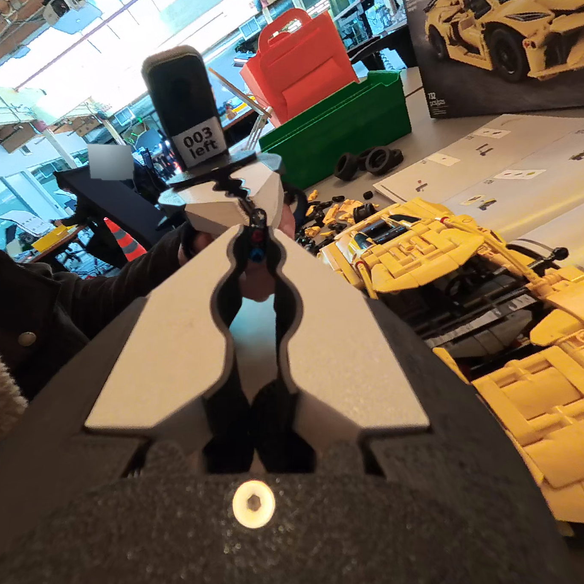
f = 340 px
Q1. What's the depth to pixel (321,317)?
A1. Roughly 9.0 centimeters from the viewpoint.

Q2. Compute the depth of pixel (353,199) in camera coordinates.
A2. About 51.2 centimeters.

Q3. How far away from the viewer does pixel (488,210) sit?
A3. Close to 30.8 centimeters.

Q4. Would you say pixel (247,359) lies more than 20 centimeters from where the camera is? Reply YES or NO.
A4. YES.

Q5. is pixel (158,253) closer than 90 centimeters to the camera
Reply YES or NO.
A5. YES.

